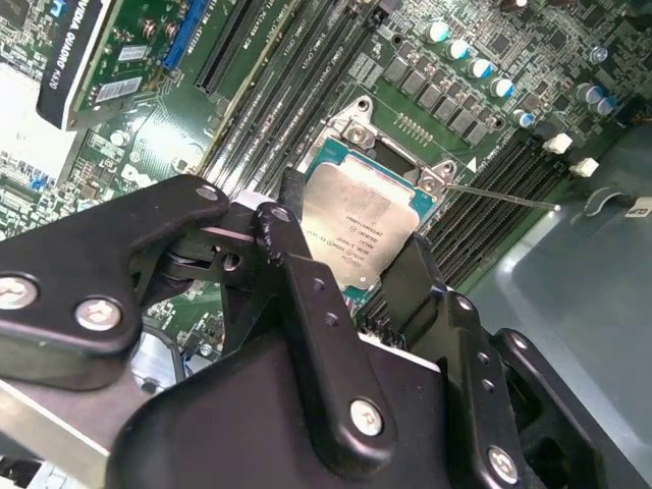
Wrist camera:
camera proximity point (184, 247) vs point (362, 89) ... point (184, 247)
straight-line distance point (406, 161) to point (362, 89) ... 4.4 cm
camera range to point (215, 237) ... 10.0 cm
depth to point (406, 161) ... 21.1 cm
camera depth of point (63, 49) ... 12.4 cm
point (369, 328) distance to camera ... 24.8 cm
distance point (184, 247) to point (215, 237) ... 0.8 cm
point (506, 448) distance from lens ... 7.0 cm
